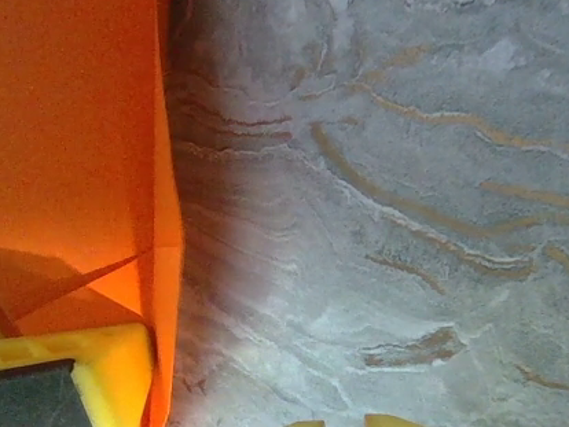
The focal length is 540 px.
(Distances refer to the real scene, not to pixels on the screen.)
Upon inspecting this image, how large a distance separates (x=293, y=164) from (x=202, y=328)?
61 millimetres

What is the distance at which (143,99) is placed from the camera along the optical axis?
0.15m

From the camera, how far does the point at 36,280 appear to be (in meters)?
0.15

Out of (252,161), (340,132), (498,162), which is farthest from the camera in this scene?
(252,161)

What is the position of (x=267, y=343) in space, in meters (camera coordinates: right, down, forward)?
(-0.004, 0.033, 0.133)

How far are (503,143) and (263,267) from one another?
6.7cm

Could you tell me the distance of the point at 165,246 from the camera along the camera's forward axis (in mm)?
155

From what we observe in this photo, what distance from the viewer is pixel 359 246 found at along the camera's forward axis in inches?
4.25

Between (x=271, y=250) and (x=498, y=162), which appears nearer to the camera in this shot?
(x=498, y=162)

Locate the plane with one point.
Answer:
(37, 91)

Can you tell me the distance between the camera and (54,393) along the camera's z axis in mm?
128

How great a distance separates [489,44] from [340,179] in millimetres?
39

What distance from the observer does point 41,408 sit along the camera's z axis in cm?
12.7

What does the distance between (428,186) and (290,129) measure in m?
0.04

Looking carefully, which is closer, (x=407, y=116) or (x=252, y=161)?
(x=407, y=116)

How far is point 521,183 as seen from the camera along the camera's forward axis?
8.2 cm

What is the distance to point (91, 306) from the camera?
0.16m

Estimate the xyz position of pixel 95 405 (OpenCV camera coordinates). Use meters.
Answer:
(-0.046, 0.048, 0.135)
